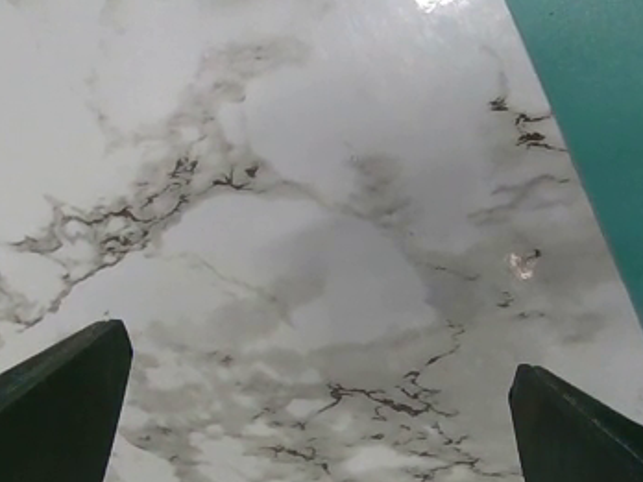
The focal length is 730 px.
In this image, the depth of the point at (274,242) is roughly 19.6 centimeters.
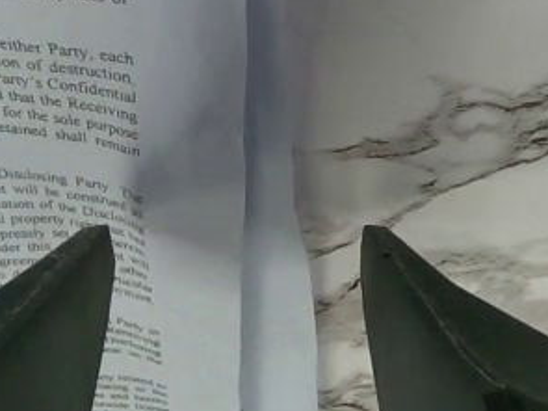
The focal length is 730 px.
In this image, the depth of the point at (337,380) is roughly 20.5 centimeters.
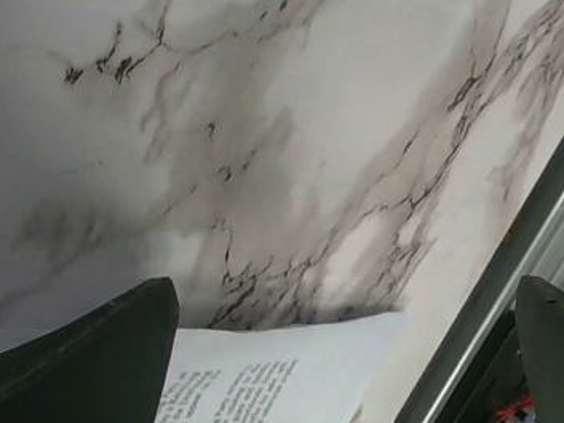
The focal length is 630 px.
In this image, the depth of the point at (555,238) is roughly 31.0 centimeters.
